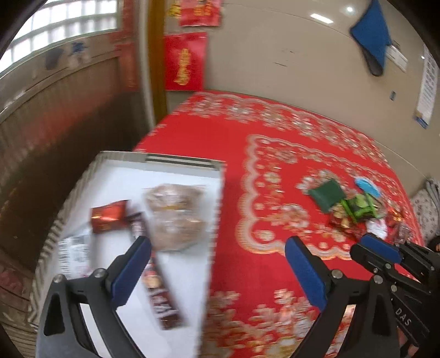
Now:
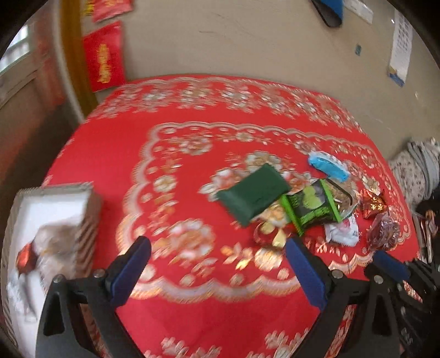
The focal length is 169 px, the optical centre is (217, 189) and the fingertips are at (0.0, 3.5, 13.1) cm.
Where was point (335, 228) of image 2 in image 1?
[373, 223]
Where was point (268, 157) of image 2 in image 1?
[332, 175]
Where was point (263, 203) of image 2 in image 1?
[334, 201]
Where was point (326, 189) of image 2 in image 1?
[368, 198]
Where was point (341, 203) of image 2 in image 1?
[377, 207]
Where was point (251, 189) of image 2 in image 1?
[327, 191]
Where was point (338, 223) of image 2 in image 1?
[375, 219]
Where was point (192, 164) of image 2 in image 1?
[288, 169]
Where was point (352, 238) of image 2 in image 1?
[382, 233]
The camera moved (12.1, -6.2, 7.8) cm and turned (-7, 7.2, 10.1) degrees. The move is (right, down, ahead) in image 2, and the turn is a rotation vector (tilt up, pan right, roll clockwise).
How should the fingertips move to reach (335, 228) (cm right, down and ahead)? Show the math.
Same point in image 1: (373, 223)
Lens distortion: too large to triangulate
Depth by eye ≈ 16.8 cm
Right of the camera ≈ 14.6 cm
Down from the camera ≈ 4.8 cm
From the fingertips = (right, down, depth) − fingertips = (14.6, 4.8, 16.8) − (0.0, 3.5, 13.1) = (14.6, 1.3, 3.7) cm
Between the fingers? no
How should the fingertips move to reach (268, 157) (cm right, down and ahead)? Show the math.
Same point in image 1: (332, 175)
Lens distortion: too large to triangulate
Depth by eye ≈ 25.5 cm
Right of the camera ≈ 8.1 cm
Down from the camera ≈ -5.0 cm
From the fingertips = (right, down, depth) − fingertips = (8.1, -5.0, 25.5) − (0.0, 3.5, 13.1) = (8.1, -8.5, 12.4) cm
Between the fingers? no
